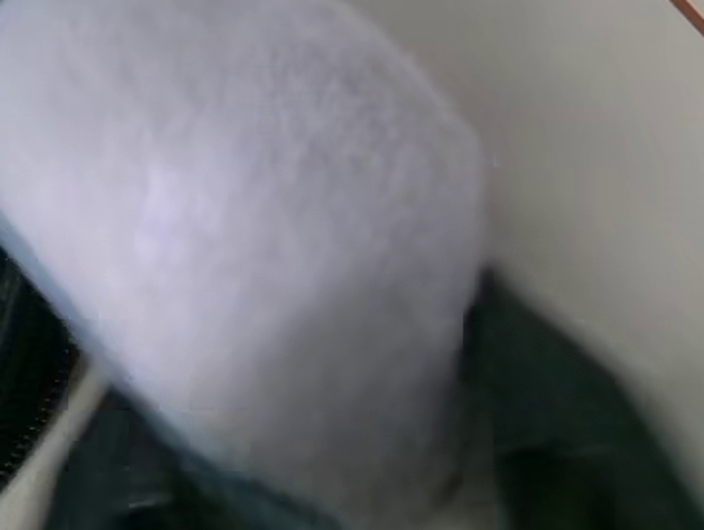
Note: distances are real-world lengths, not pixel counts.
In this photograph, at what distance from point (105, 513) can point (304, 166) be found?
1.36 inches

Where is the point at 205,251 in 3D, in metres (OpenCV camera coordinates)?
(-0.013, -0.001, 0.064)

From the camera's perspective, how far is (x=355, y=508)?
71 millimetres

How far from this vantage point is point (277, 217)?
2.58 inches

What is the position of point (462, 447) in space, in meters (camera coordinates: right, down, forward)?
(0.011, 0.018, 0.076)

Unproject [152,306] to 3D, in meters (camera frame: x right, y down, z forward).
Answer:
(-0.018, 0.004, 0.064)

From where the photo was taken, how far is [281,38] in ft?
0.238

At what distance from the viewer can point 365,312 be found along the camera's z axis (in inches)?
2.65

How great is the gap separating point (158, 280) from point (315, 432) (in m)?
0.019

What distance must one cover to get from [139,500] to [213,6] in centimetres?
4.7

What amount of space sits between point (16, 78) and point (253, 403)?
0.127ft

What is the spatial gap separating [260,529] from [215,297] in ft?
0.079

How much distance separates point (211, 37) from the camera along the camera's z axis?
71 mm

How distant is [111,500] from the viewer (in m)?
0.061

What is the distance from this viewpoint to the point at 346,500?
0.070 m

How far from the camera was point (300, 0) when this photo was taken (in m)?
0.077

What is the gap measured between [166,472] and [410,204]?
0.033 m

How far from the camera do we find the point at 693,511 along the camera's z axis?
67mm
